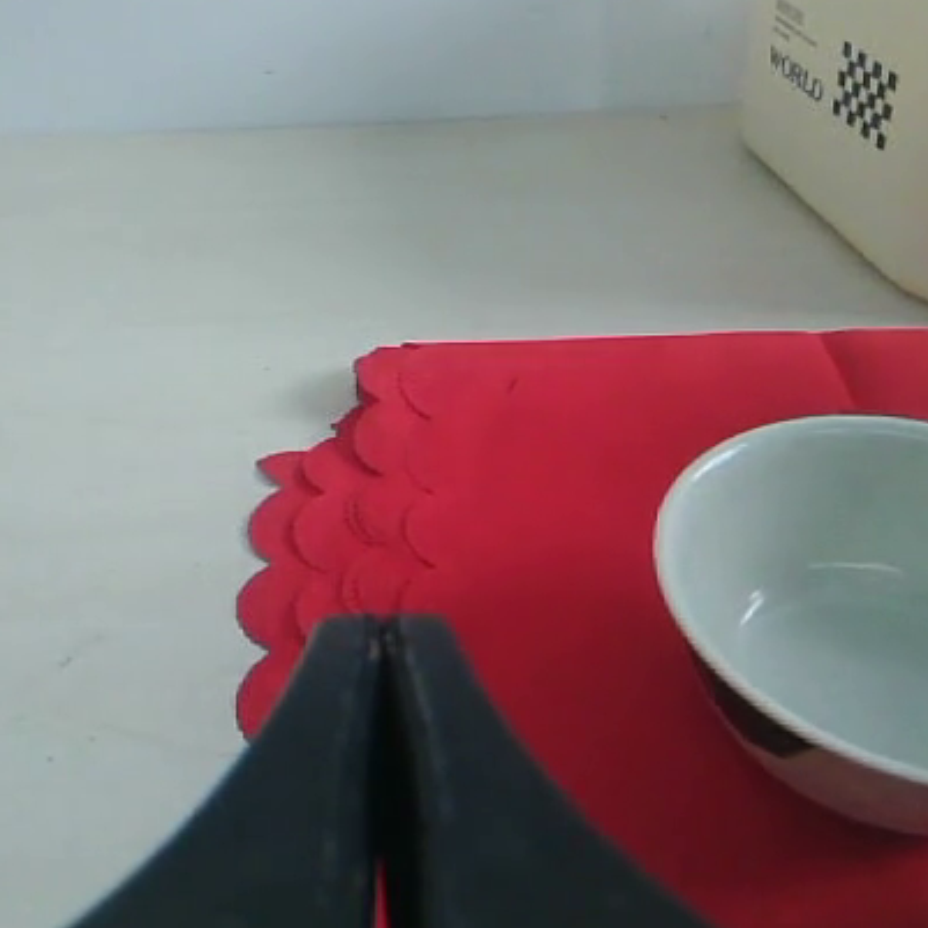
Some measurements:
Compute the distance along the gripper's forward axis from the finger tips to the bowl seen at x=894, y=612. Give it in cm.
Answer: 19.2
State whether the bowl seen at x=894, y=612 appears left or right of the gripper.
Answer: right
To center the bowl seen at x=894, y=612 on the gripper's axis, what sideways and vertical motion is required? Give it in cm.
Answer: 15.0 right and 10.5 down
